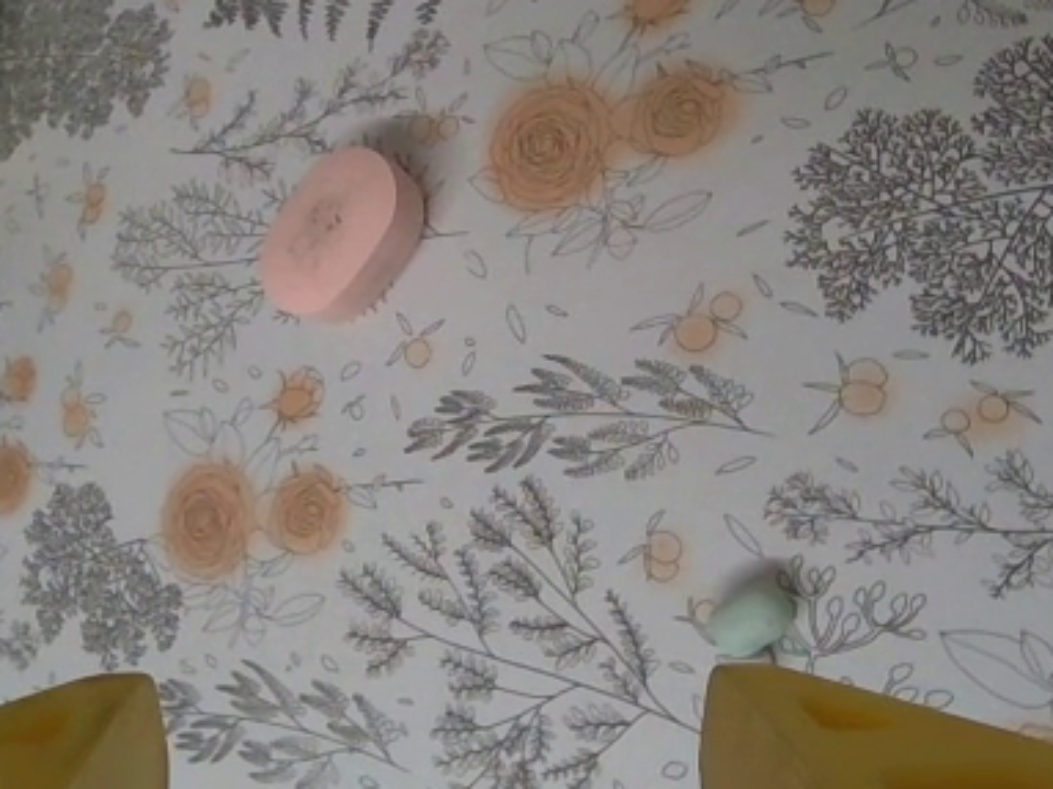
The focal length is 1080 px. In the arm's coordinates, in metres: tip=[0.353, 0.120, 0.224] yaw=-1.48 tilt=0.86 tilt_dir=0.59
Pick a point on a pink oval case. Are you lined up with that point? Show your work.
Pink oval case: at (342, 232)
Where the gripper would land, going straight down: (836, 654)
Gap right in the picture ~ -0.128 m
Gap up in the picture ~ 0.129 m
Picture right, in the arm's axes = (cos(yaw), sin(yaw)) = (cos(-1.48), sin(-1.48)) = (0.091, -0.996)
Picture up, in the arm's axes = (-sin(yaw), cos(yaw)) = (0.996, 0.091)
Move = gap right * picture right + gap up * picture up = -0.128 * (0.091, -0.996) + 0.129 * (0.996, 0.091) = (0.117, 0.139) m
Target = tip + move = (0.353, 0.120) + (0.117, 0.139) = (0.470, 0.259) m
Length of the move = sqrt(0.117**2 + 0.139**2) = 0.182 m
Lined up (within 0.02 m)? 0.182 >= 0.02, so no
